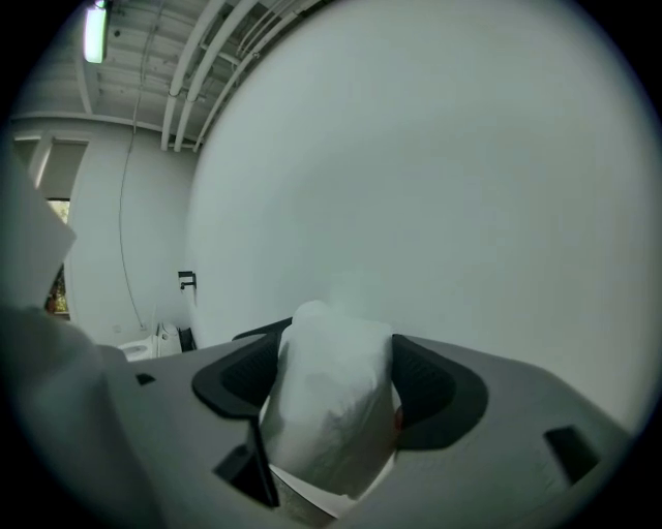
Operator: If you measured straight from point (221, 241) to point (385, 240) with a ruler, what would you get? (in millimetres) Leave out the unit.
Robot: 495
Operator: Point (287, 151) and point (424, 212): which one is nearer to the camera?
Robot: point (424, 212)
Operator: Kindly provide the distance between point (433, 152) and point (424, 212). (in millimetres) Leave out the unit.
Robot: 61
